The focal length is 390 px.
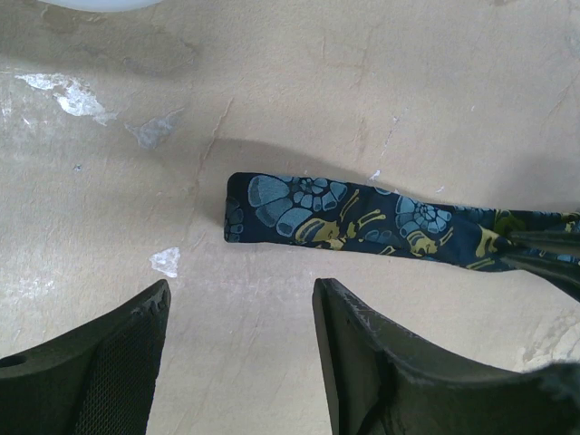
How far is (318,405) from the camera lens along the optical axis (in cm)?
27.2

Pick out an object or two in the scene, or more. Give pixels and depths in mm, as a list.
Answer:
- tabletop [15, 227]: 178 mm

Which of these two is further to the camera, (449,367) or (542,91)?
(542,91)

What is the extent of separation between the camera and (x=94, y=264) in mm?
196

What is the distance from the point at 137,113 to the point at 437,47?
7.37 inches

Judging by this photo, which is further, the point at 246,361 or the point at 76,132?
the point at 246,361

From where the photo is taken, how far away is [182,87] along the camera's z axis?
19.5cm

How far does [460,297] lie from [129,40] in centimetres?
28.1

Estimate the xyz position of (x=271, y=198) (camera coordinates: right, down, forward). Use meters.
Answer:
(-0.010, -0.010, 0.191)

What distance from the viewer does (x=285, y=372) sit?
0.255 m

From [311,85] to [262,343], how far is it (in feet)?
0.520

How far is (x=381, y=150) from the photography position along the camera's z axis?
0.818ft

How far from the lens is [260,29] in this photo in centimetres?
20.5

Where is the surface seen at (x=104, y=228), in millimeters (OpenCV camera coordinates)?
(-95, 6, 194)

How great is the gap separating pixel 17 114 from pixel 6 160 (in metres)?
0.022

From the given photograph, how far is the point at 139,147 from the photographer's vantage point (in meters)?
0.193

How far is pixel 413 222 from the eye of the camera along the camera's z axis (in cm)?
25.4

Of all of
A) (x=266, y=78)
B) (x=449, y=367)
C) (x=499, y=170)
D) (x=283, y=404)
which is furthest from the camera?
(x=499, y=170)
